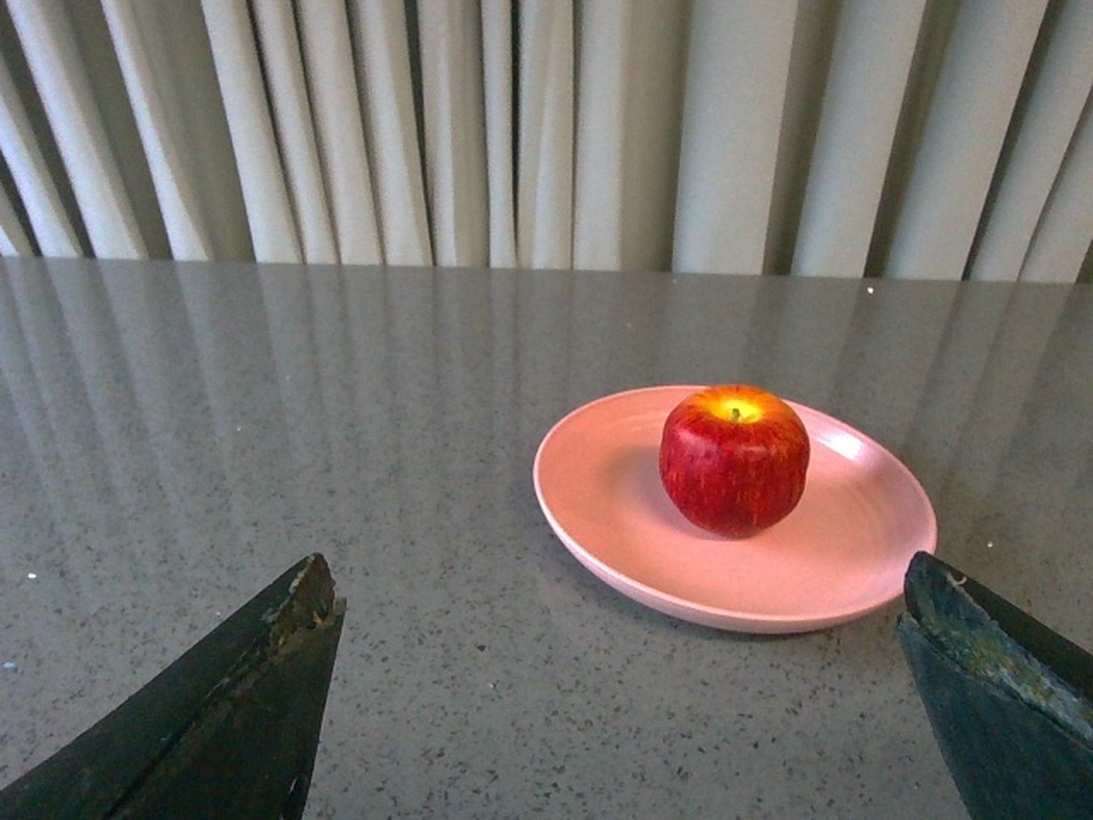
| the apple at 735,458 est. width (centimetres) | 6.7 |
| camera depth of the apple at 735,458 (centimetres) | 30.2 |
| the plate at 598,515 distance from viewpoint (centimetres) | 34.9 |
